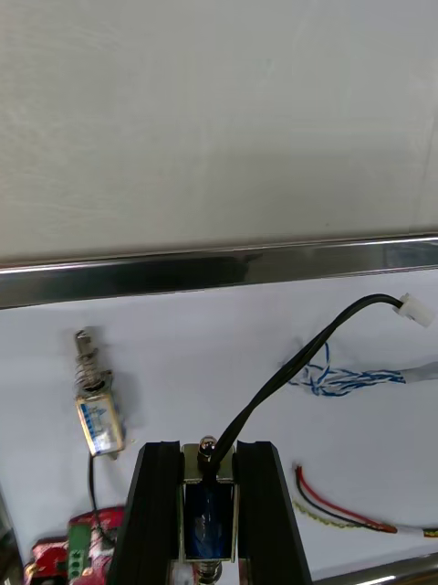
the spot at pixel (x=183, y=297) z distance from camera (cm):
14.3
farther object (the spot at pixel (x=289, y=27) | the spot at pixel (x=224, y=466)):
spot at pixel (x=289, y=27)
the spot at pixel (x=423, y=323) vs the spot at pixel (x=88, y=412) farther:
spot at pixel (x=423, y=323)
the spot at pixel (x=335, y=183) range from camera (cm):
14.3
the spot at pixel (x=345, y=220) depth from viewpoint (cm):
14.9
